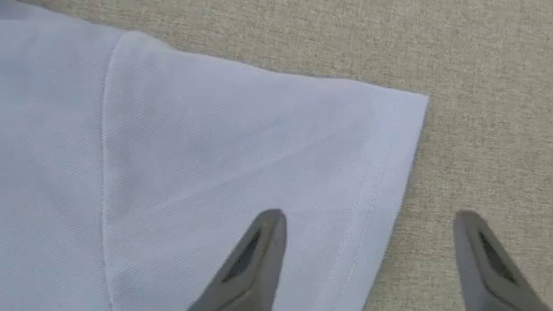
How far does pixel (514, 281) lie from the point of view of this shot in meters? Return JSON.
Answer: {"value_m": 0.077}
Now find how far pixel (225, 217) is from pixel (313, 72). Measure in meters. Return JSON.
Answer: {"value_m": 0.075}
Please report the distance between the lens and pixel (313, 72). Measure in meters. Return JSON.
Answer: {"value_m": 0.203}
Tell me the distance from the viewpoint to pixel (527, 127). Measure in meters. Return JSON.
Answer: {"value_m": 0.195}
